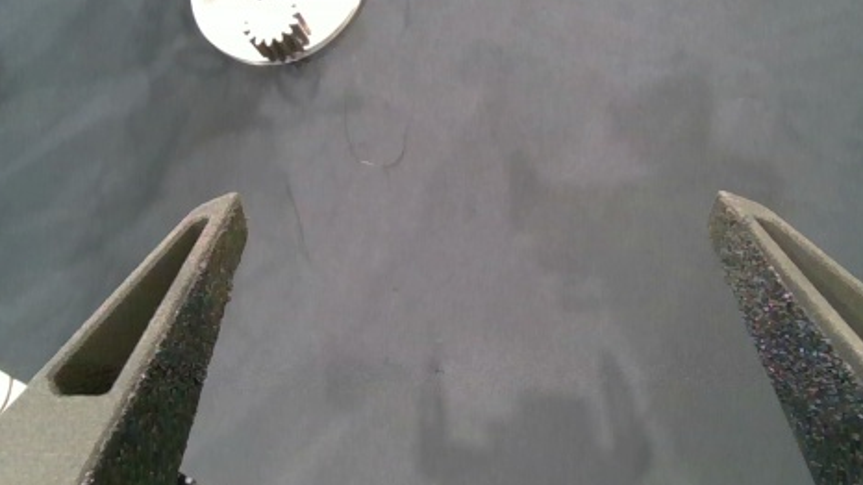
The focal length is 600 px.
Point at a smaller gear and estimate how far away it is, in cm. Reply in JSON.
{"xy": [275, 24], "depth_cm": 40.9}
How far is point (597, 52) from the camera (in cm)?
39.4
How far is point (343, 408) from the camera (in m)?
0.38
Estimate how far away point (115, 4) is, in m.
0.48
